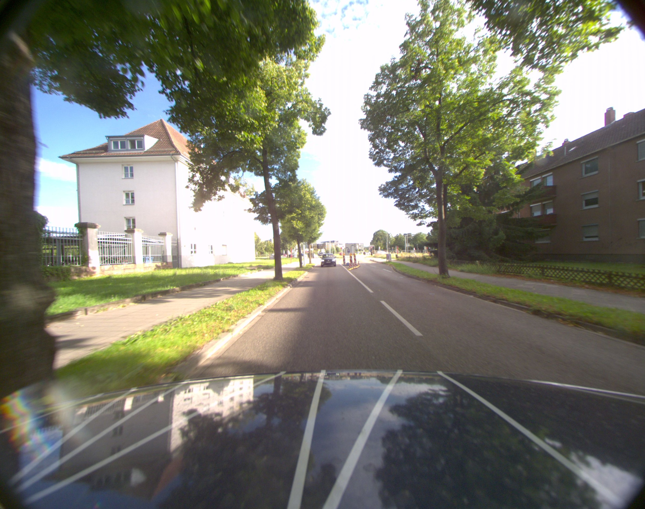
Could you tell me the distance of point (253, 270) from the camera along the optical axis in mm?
19846

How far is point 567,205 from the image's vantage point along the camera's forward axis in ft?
68.7

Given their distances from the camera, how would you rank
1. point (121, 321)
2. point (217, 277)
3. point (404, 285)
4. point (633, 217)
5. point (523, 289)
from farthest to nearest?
point (633, 217) → point (217, 277) → point (404, 285) → point (523, 289) → point (121, 321)

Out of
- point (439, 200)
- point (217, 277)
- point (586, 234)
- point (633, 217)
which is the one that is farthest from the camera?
point (586, 234)

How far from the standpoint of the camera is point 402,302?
25.8 feet

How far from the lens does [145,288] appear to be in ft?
33.8

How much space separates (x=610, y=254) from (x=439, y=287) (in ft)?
61.4

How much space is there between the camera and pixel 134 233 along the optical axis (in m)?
17.7

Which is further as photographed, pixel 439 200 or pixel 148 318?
pixel 439 200

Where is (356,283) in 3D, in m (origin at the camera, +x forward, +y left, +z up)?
(12.72, -1.86, -1.47)

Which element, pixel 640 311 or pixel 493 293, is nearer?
pixel 640 311

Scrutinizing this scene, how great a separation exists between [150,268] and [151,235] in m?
6.07

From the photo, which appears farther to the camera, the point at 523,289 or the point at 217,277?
the point at 217,277

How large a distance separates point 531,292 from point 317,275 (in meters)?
12.0

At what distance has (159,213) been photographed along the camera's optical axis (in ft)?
76.3

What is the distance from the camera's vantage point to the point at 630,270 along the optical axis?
45.7ft

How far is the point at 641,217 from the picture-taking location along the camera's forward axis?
16.0 m

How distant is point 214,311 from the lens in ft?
21.1

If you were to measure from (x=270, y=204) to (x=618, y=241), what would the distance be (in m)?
26.0

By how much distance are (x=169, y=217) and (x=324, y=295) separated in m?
21.9

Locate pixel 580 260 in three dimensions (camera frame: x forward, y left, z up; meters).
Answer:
(19.99, -22.62, -0.33)

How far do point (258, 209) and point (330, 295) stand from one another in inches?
261

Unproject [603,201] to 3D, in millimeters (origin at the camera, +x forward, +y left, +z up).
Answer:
(18223, -22480, 4424)
